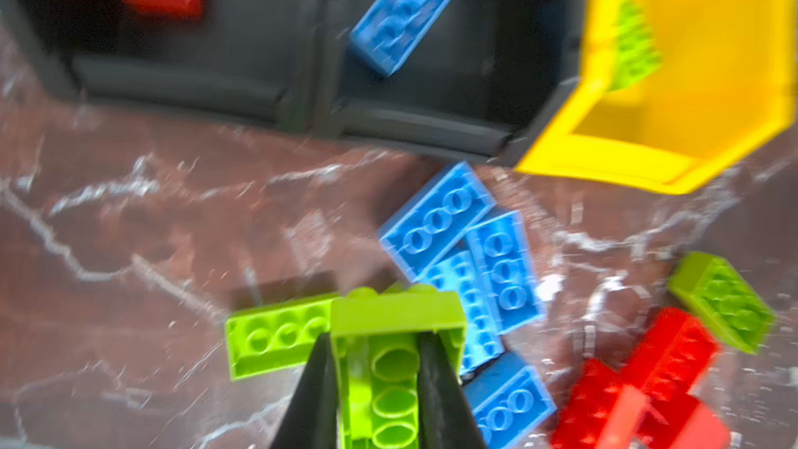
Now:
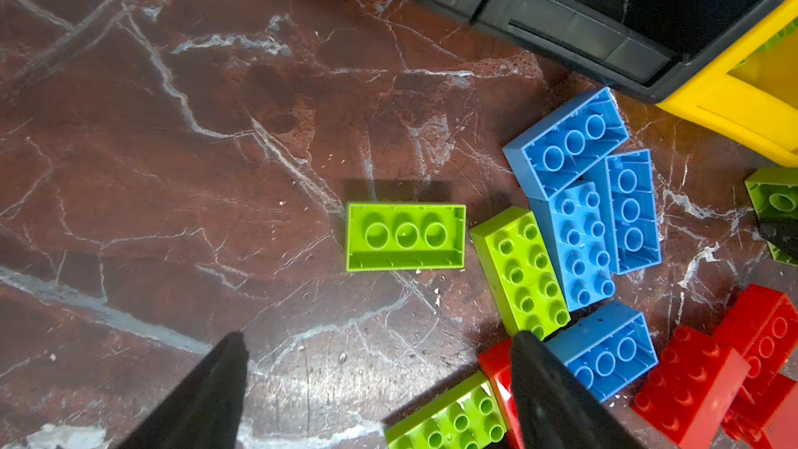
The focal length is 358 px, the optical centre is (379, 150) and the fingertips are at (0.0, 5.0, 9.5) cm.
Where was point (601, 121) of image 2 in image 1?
[466, 192]
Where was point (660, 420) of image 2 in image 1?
out of view
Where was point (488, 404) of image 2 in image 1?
out of view
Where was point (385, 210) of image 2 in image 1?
[264, 315]
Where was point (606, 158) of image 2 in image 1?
[471, 229]
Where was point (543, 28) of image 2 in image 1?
[378, 129]
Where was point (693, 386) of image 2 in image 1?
[594, 424]
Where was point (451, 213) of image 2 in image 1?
[330, 305]
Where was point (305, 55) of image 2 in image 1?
[173, 186]
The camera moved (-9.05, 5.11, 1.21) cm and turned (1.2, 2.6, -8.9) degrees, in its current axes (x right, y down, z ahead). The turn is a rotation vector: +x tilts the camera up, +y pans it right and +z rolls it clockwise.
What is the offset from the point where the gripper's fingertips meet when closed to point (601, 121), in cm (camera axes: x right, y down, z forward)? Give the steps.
Same point in image 1: (466, 192)
Lens distortion: small
With the camera's turn undone = (466, 192) rotated by (-1.2, -2.6, 8.9) degrees = (441, 211)
Shift in x = 441 - 601 = -160 px
Pixels from centre = 441 - 379 = 62 px
Depth = (focal length × move right - pixels from centre × move ahead) / shift = (358 × (-9.05) - 62 × 1.21) / (-160) = (-3239.9 - 75.02) / (-160) = -3314.92 / (-160) = 20.7 cm
Right of the camera = (x - centre x) × depth / focal length = (601 - 379) × 20.7 / 358 = 12.8 cm
Down from the camera = (y - centre y) × depth / focal length = (121 - 150) × 20.7 / 358 = -1.7 cm
From the fingertips = (right, down, depth) - fingertips = (12.8, -1.7, 20.7) - (0.0, 5.0, 9.5) = (12.8, -6.7, 11.2) cm
Between the fingers? no
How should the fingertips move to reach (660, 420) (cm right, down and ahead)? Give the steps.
Same point in image 1: out of view, so can't triangulate
Depth ≈ 21.5 cm
Right of the camera ≈ 17.0 cm
Down from the camera ≈ 15.3 cm
From the fingertips = (right, down, depth) - fingertips = (17.0, 15.3, 21.5) - (0.0, 5.0, 9.5) = (17.0, 10.3, 12.0) cm
Between the fingers? no
